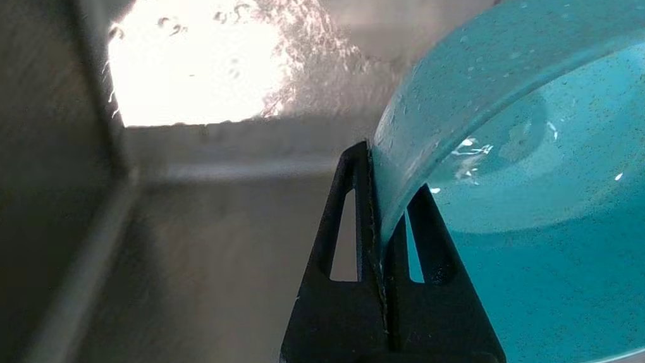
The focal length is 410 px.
Prompt: Distance of pixel (478,227) from the lens in inches? Answer in a sentence.
Response: Pixel (478,227) sits about 7.0 inches away.

Prompt: Is pixel (270,206) at a shallower depth than pixel (638,198)?
Response: No.

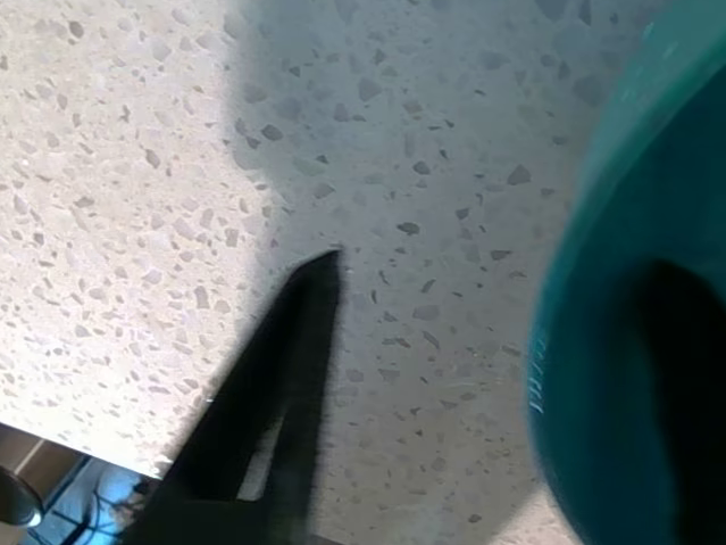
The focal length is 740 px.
Prompt: Distance of pixel (97,364) from the lens in inches? Answer in a sentence.
Response: Pixel (97,364) sits about 7.6 inches away.

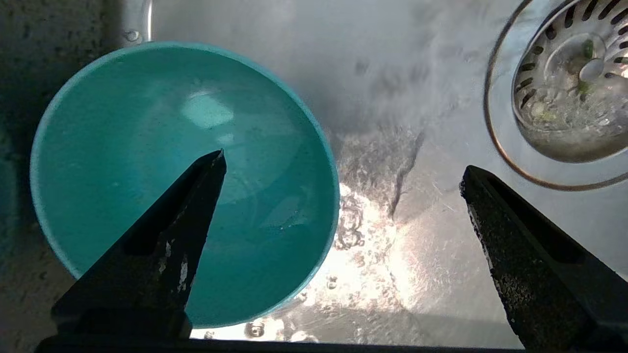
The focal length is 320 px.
Prompt: Distance of pixel (156,58) from the lens in inches? Answer in a sentence.
Response: Pixel (156,58) sits about 4.6 inches away.

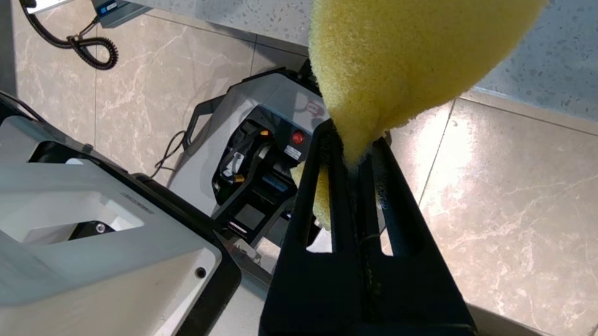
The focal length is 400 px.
Prompt: Distance of pixel (563,121) from the lens in inches? Answer in a sentence.
Response: Pixel (563,121) sits about 39.8 inches away.

